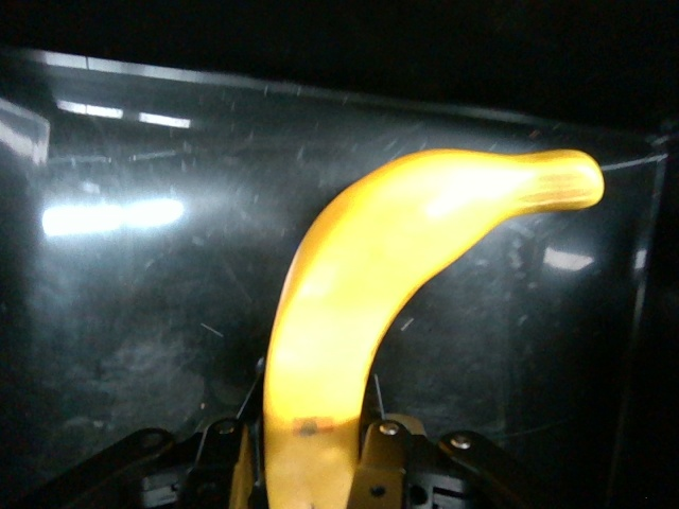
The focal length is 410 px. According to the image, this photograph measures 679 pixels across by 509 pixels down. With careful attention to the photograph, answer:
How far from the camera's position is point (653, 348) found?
0.537 ft

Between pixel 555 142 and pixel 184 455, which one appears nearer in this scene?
pixel 184 455

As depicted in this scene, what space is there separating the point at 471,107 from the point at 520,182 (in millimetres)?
57

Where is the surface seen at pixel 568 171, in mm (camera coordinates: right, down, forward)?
(64, -25, 117)

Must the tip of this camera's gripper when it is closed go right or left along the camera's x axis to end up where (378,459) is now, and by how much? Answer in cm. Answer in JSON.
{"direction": "right", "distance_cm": 1.9}

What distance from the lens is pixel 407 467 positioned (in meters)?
0.10

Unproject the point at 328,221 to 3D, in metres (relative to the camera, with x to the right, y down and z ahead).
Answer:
(-0.004, -0.011, 0.118)

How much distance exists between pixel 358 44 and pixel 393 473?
0.12 metres

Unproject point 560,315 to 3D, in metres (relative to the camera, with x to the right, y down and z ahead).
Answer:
(0.088, 0.023, 0.166)

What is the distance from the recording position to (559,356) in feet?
0.55

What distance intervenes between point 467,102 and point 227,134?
0.09m

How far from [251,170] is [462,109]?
85 mm

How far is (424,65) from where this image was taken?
0.437ft

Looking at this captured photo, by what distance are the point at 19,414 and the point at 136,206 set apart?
9.3 centimetres

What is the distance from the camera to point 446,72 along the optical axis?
0.14 meters

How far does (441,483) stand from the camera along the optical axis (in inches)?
4.18

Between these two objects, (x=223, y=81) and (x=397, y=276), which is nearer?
(x=397, y=276)

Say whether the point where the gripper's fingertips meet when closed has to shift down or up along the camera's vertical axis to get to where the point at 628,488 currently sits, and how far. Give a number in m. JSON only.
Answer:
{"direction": "down", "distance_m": 0.033}

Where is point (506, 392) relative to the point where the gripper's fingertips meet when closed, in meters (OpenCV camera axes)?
(0.077, -0.008, 0.002)

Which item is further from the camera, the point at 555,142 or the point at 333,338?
the point at 555,142

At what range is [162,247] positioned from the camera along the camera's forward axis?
158mm

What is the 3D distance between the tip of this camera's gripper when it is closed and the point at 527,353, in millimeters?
89

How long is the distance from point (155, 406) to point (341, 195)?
0.11 metres

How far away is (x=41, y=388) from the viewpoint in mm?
159

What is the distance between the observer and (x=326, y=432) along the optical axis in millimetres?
118
